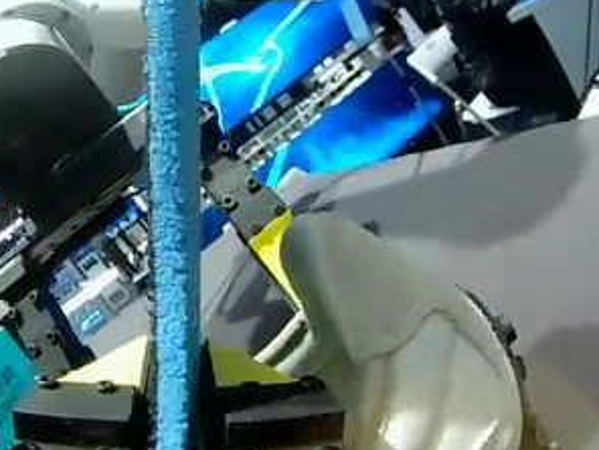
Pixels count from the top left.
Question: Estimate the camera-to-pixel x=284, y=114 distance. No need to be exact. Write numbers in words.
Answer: Two hundred forty-four centimetres.

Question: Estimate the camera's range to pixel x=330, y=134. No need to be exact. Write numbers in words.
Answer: Two hundred forty-three centimetres.

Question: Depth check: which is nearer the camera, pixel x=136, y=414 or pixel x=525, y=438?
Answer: Pixel x=136, y=414.

